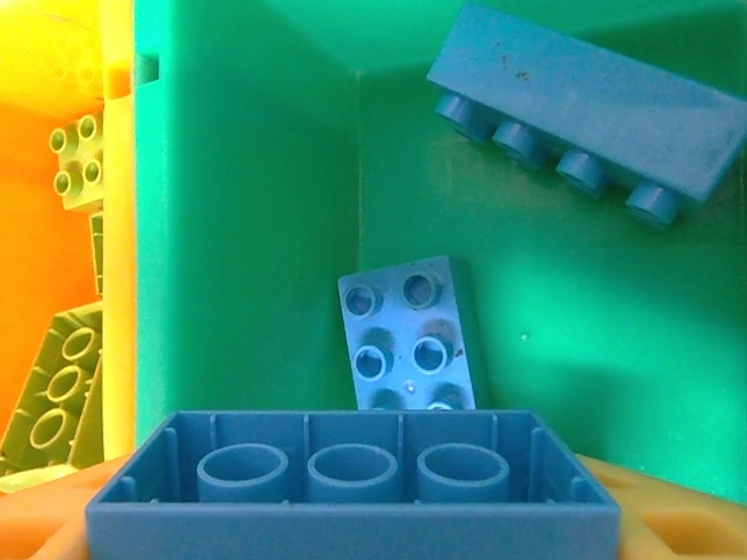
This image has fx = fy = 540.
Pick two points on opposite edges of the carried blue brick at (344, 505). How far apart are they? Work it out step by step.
Real size ≈ 6.0 cm
Opposite edges: (87, 505), (617, 505)
Size in the image = 617 - 87 = 530 px
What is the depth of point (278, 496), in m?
0.074
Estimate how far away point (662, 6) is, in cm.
12.5
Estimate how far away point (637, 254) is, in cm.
13.1
